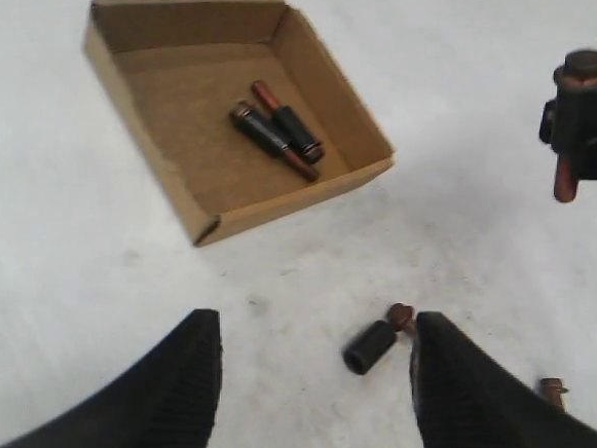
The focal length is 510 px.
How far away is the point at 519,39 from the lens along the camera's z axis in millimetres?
641

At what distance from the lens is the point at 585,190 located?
0.54m

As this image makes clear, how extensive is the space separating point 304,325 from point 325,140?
14.9 cm

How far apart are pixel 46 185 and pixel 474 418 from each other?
253 mm

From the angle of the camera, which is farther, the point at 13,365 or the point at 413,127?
the point at 413,127

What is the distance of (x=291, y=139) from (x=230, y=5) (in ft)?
0.33

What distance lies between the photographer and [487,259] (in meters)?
0.41

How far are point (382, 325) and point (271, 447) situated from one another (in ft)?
0.32

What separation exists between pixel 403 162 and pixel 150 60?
0.21 meters

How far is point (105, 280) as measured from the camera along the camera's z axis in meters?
0.26

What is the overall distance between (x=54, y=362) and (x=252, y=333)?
99 mm

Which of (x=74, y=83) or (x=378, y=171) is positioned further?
(x=378, y=171)

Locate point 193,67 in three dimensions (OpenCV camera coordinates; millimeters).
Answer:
(-73, -110, 355)

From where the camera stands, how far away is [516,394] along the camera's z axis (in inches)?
3.25

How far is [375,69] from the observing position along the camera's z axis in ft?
1.51

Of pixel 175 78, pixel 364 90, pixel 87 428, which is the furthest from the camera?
pixel 364 90

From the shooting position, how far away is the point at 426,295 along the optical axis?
364 millimetres

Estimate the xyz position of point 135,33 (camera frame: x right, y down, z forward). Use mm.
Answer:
(-104, -122, 323)

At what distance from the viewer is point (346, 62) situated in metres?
0.44

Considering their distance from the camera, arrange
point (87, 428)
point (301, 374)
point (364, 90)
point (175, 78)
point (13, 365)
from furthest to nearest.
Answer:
point (364, 90) → point (175, 78) → point (301, 374) → point (13, 365) → point (87, 428)

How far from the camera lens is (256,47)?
0.39m

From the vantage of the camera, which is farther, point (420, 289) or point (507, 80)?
point (507, 80)

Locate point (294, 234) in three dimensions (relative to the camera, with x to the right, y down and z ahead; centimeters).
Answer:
(-0.3, 0.7, 33.3)
